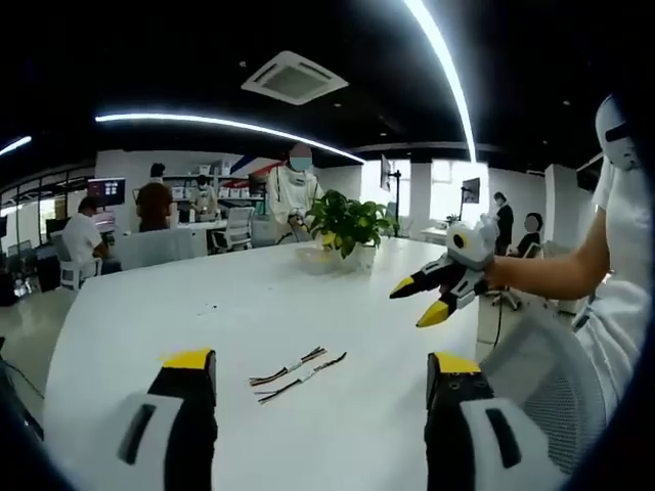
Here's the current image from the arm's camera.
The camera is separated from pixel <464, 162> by 428 cm.
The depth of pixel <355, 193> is 611 cm.
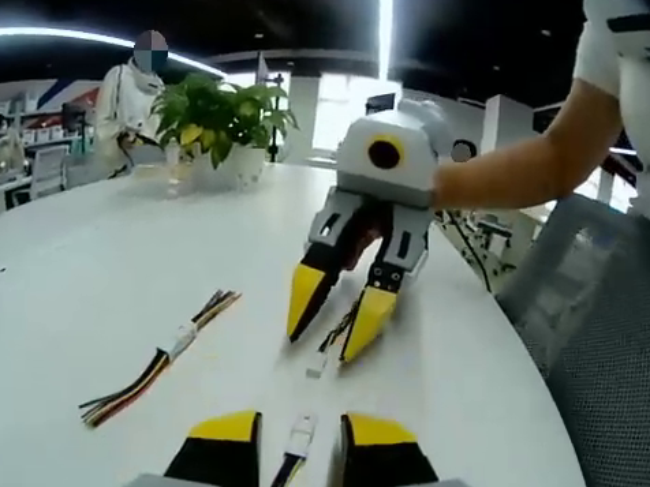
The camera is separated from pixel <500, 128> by 399 cm.
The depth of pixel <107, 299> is 19 cm.
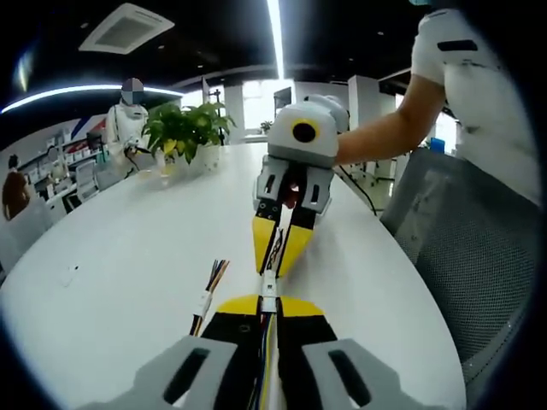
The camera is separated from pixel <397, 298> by 15 cm.
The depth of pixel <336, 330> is 14 cm.
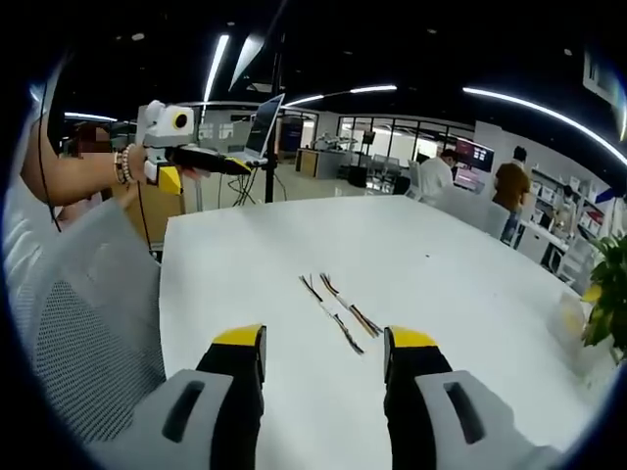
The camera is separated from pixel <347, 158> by 525 cm.
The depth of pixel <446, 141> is 452 cm.
